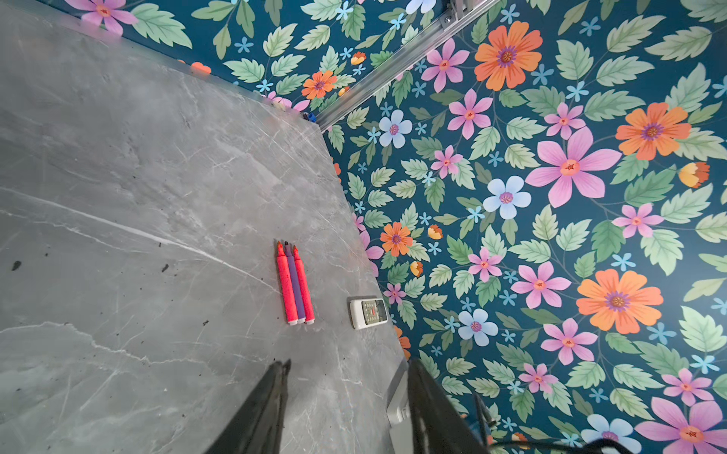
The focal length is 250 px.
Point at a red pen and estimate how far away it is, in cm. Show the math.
Location: (284, 270)
Edge pixels: (278, 242), (294, 324)
Size in pixels = sqrt((294 - 278)^2 + (324 - 242)^2) = 84 px
Physical size: about 12.2 cm
Depth = focal length * physical size / size in pixels = 250 * 12.2 / 84 = 36.3 cm
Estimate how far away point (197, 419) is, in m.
0.25
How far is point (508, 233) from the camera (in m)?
0.57
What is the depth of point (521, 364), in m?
0.60
